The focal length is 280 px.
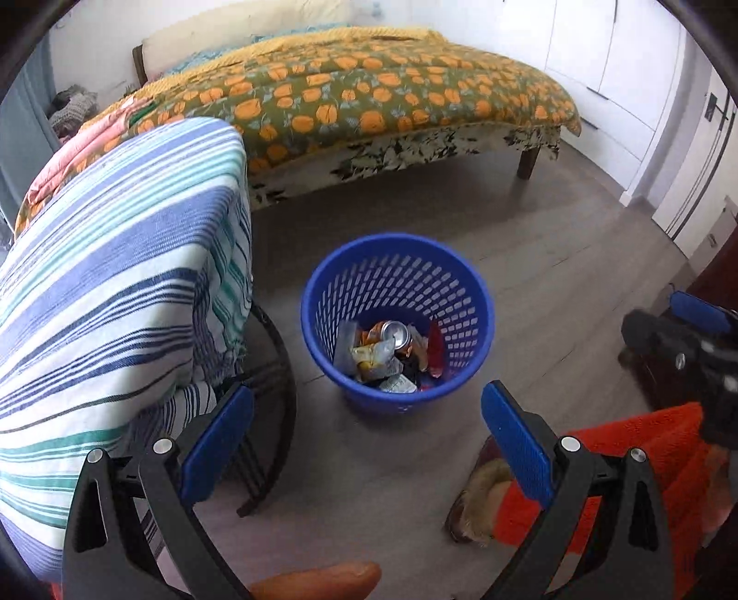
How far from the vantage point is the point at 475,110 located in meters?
0.506

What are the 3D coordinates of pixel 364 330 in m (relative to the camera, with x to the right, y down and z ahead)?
(-0.007, 0.042, 0.567)

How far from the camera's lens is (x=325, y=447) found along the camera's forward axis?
0.502 m

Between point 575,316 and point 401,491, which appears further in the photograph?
point 575,316

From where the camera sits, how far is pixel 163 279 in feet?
0.381

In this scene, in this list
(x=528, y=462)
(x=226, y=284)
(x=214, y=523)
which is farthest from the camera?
(x=214, y=523)

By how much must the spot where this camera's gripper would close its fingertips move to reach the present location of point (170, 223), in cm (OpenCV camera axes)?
(-12.5, -8.9, 1.0)

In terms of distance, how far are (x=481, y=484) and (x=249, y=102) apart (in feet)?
2.609

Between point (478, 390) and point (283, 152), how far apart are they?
616mm

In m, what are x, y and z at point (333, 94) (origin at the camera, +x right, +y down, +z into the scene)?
(-0.067, -0.414, 0.428)

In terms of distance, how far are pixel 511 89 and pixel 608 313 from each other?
2.370 feet

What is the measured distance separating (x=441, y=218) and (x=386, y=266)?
45.3cm

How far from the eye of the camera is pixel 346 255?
16.28 inches

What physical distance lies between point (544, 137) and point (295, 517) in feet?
4.468

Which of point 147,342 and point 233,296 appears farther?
point 233,296

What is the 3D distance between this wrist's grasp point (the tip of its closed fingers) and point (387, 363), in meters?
0.321

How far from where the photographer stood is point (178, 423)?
0.582ft

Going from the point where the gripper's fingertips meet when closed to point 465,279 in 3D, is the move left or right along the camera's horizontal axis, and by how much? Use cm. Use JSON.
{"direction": "right", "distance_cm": 14.3}

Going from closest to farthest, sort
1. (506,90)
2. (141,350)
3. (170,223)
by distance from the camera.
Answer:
1. (141,350)
2. (170,223)
3. (506,90)

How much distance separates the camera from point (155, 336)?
105 millimetres

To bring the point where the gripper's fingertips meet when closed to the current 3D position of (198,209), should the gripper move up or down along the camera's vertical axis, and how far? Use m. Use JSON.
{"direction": "up", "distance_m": 0.097}

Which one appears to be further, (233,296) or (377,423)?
(377,423)

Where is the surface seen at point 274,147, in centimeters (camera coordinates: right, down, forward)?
(-17.1, -29.5, 43.4)

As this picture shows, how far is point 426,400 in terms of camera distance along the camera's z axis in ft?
0.958

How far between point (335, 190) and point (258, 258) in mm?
356

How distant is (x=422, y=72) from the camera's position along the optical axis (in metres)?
0.472

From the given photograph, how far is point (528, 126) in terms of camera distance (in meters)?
0.615
